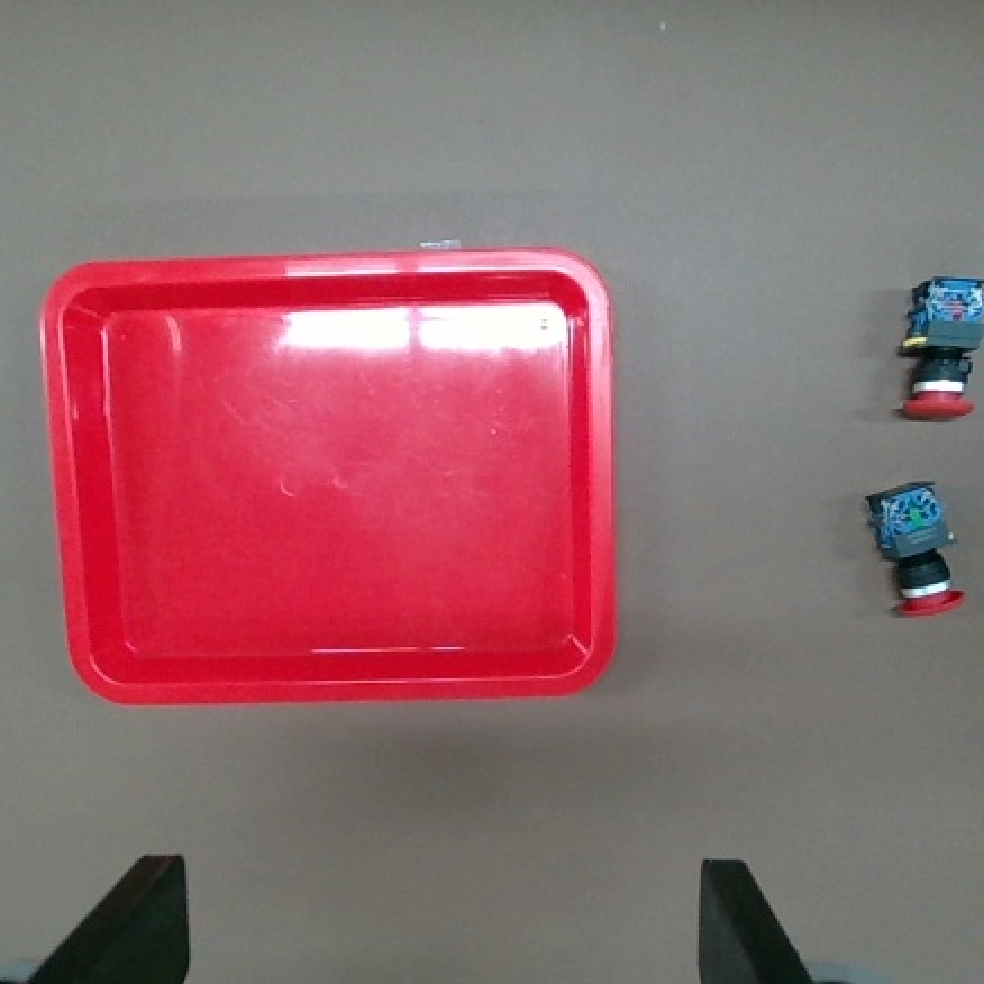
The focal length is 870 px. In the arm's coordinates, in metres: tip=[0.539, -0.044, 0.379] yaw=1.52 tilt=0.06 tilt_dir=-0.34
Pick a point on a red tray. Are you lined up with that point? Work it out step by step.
Red tray: pixel (338, 461)
Spot straight below the gripper: (496, 557)
Offset right in the picture ≈ -0.097 m
Offset up in the picture ≈ 0.061 m
Picture right, in the arm's axes = (cos(yaw), sin(yaw)) = (cos(1.52), sin(1.52)) = (0.051, 0.999)
Picture up, in the arm's axes = (-sin(yaw), cos(yaw)) = (-0.999, 0.051)
Move = offset right * picture right + offset up * picture up = -0.097 * (0.051, 0.999) + 0.061 * (-0.999, 0.051) = (-0.066, -0.094) m
New position = tip + move = (0.539, -0.044) + (-0.066, -0.094) = (0.473, -0.138) m
Distance to move = sqrt((-0.066)^2 + (-0.094)^2) = 0.115 m
Lined up (within 0.02 m)? 0.115 >= 0.02, so no
